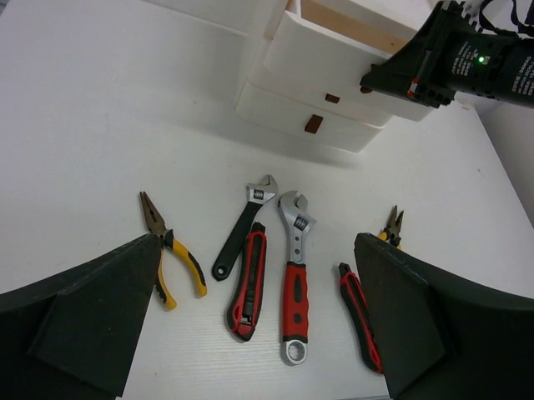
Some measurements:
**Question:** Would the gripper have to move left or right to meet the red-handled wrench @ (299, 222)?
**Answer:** Right

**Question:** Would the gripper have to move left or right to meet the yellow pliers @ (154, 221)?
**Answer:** Left

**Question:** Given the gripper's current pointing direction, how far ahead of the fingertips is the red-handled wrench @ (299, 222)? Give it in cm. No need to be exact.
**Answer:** About 21 cm

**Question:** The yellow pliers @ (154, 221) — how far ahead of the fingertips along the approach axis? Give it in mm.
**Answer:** About 169 mm

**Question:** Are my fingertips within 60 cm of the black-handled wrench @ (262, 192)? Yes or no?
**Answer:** Yes

